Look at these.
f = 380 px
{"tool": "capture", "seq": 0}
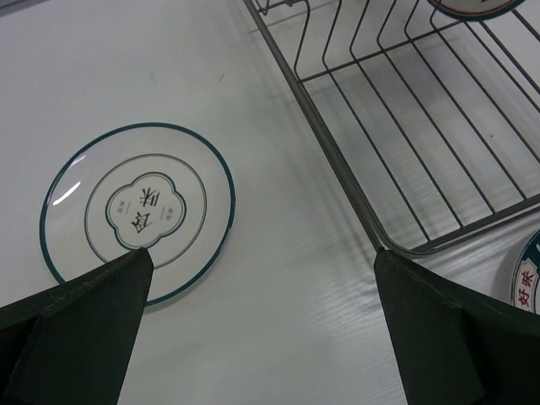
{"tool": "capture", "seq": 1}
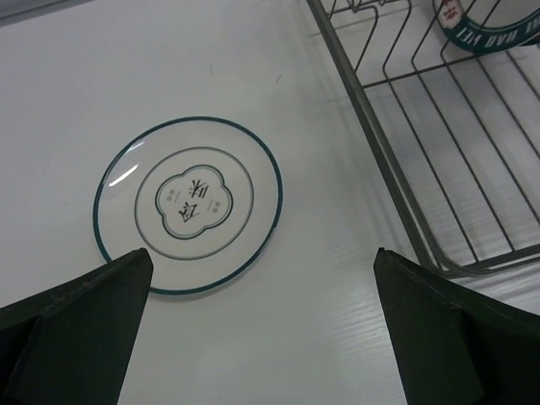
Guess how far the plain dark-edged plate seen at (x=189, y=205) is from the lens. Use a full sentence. The distance from the camera to the plain dark-edged plate seen at (x=189, y=205) is 14.3 inches.
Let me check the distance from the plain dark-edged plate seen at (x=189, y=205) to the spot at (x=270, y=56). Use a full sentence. The vector from the plain dark-edged plate seen at (x=189, y=205) to the spot at (x=270, y=56) has a length of 7.8 inches.
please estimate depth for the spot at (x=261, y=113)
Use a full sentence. The depth of the spot at (x=261, y=113) is 15.7 inches.
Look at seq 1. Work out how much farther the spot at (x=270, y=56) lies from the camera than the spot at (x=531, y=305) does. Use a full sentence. Along the optical axis, the spot at (x=270, y=56) is offset behind the spot at (x=531, y=305) by 5.6 inches.
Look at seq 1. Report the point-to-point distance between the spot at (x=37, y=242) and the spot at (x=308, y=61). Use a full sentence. Measured point to point, the spot at (x=37, y=242) and the spot at (x=308, y=61) are 13.4 inches apart.
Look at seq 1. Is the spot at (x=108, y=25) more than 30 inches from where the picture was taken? no
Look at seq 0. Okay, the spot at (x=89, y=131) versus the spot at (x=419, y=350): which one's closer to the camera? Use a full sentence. Depth-wise, of the spot at (x=89, y=131) and the spot at (x=419, y=350), the nearer is the spot at (x=419, y=350).
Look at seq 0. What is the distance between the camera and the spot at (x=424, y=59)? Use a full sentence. The distance between the lens and the spot at (x=424, y=59) is 15.5 inches.
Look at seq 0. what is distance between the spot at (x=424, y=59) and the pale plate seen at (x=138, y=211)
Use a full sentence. The real-world distance between the spot at (x=424, y=59) and the pale plate seen at (x=138, y=211) is approximately 13.0 inches.
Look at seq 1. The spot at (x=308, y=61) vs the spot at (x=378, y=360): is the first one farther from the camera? yes
